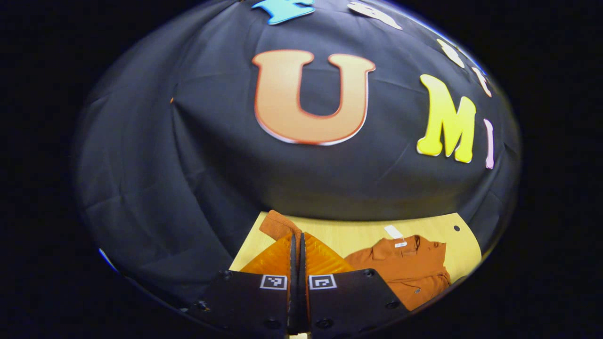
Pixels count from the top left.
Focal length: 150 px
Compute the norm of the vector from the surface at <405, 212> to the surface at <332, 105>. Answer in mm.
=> 526 millimeters
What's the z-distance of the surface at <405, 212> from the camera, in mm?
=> 481 millimeters
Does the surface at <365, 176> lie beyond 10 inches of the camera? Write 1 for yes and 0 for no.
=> 1
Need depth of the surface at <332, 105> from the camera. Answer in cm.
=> 33.6 centimeters
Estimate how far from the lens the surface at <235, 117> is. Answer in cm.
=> 35.8 centimeters
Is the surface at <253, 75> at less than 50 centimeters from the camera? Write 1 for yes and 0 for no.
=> 1
